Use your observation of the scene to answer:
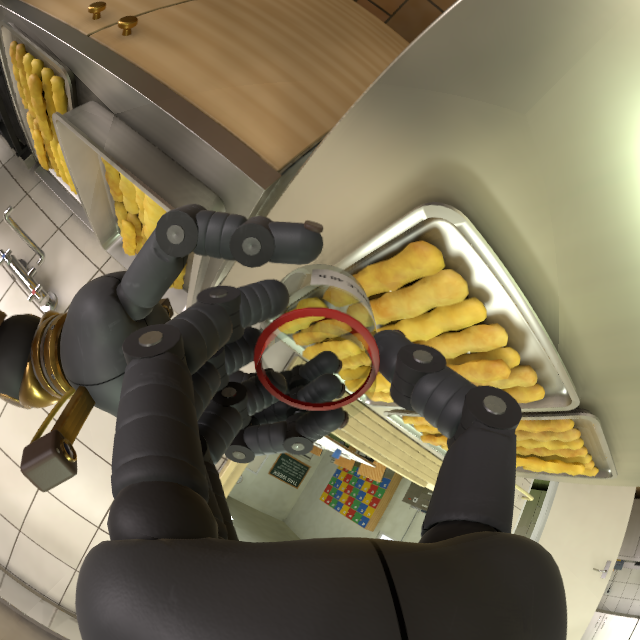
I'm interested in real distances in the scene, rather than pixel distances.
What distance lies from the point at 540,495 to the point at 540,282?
175.27 inches

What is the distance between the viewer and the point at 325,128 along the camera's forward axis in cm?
33.3

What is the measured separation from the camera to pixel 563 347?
248mm

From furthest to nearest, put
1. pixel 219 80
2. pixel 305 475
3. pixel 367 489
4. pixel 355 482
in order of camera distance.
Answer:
1. pixel 305 475
2. pixel 355 482
3. pixel 367 489
4. pixel 219 80

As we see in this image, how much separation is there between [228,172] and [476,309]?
278 mm

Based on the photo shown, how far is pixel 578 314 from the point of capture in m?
0.208

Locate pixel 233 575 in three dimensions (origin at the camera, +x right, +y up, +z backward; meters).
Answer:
(-0.010, -0.029, -0.025)

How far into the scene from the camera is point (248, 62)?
0.297 meters

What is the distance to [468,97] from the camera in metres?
0.136

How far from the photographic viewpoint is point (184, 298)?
0.671 meters

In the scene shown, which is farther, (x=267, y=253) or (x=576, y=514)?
(x=576, y=514)

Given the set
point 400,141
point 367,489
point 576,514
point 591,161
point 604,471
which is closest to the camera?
point 591,161

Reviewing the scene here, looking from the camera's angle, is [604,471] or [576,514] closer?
[604,471]

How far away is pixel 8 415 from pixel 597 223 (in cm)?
112.6

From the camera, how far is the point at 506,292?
24.1 centimetres

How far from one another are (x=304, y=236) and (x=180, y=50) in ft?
1.248

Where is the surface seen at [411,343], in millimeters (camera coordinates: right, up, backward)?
(38, -10, -121)

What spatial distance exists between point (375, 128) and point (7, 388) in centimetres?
33.1

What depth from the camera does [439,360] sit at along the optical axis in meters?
0.108

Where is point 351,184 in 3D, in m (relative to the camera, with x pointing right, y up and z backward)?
(0.028, 0.118, -0.247)

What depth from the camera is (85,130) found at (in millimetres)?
236

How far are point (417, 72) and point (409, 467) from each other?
1177mm

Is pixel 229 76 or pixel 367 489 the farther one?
pixel 367 489
